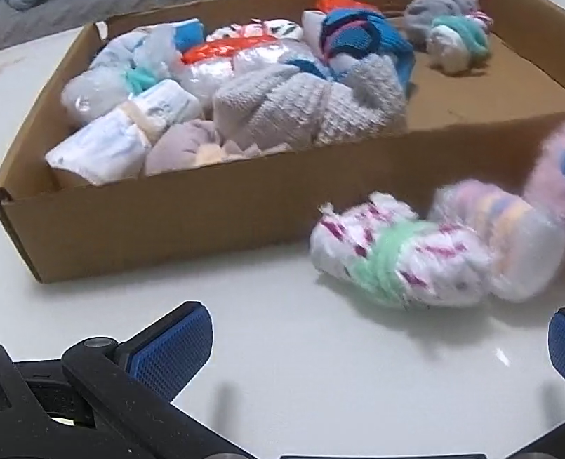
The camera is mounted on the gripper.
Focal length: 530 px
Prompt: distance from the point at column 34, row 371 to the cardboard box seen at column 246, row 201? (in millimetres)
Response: ~117 millimeters

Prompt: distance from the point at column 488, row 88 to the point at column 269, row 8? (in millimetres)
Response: ~169 millimeters

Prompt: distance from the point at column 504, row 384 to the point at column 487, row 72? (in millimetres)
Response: ~222 millimeters

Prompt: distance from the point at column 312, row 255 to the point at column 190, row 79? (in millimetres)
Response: ~135 millimeters

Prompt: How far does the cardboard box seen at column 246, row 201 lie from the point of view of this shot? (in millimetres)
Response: 196 millimeters or so.

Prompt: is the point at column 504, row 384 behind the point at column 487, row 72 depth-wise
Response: No

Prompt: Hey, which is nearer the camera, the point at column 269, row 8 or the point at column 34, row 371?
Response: The point at column 34, row 371 is closer to the camera.

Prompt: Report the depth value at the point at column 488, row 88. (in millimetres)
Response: 288 millimeters.

